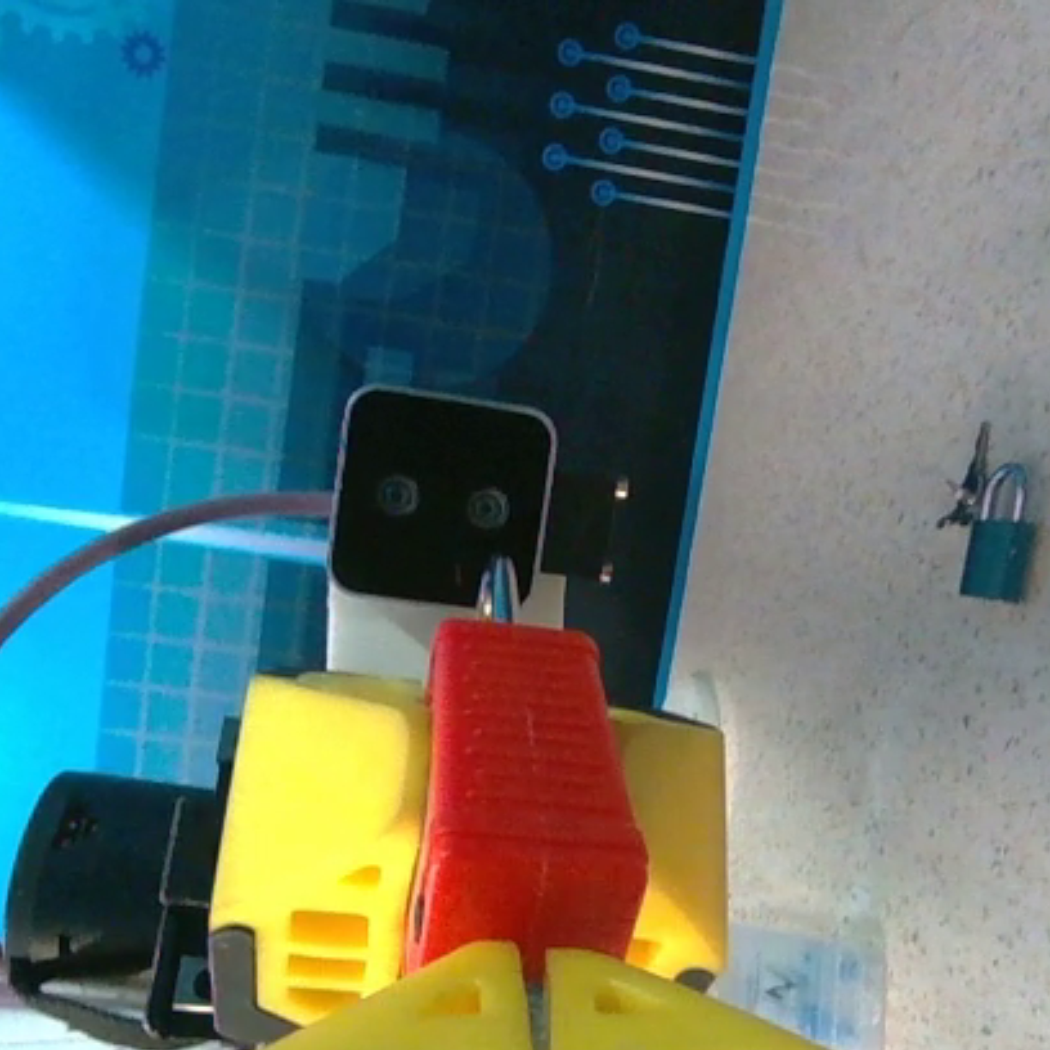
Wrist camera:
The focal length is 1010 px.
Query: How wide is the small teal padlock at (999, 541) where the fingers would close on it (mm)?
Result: 18 mm.
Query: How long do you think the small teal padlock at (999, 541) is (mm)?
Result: 42 mm.
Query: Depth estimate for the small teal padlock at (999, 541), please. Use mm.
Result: 301 mm.
